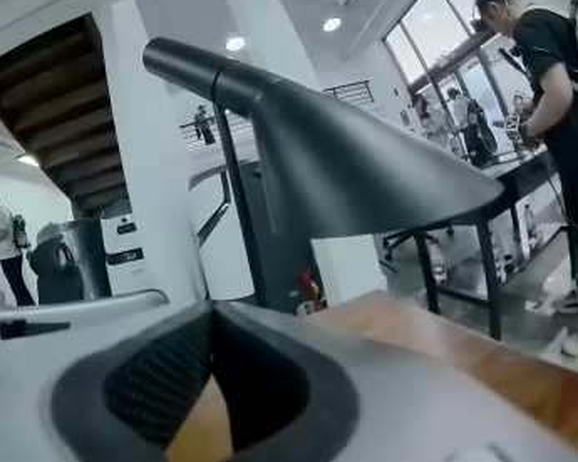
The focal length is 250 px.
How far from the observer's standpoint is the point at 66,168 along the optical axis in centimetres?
204.7

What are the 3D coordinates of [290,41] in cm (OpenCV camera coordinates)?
(5.8, -91.0, 103.6)

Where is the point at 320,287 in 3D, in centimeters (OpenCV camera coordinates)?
(19.3, 33.5, 157.8)

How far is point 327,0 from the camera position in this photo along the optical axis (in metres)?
4.639

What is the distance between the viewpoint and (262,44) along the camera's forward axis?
39.69 inches

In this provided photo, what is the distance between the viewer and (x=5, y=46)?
2.338 feet

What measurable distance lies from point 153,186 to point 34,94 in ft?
5.399

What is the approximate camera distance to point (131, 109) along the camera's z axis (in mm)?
1089

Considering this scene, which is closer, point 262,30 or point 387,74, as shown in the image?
point 262,30

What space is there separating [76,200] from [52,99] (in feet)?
4.881

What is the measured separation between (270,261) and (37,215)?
3394 mm

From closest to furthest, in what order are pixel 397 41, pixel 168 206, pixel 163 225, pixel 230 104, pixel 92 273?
pixel 230 104, pixel 163 225, pixel 168 206, pixel 92 273, pixel 397 41

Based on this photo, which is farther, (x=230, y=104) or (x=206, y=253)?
(x=206, y=253)

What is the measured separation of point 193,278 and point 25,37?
2228mm

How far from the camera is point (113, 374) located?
6.5 cm

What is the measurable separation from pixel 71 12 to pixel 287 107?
6.522 ft

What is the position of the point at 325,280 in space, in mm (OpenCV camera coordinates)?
(188, 249, 1335)

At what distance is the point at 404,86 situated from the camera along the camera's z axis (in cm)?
685.3

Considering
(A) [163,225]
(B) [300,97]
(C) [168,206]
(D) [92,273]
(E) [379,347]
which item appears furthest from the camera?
(D) [92,273]

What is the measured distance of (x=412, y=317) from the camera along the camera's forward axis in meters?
0.557

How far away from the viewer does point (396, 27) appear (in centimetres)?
575.6

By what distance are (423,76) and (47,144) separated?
805.8cm

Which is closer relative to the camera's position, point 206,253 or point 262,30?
point 262,30
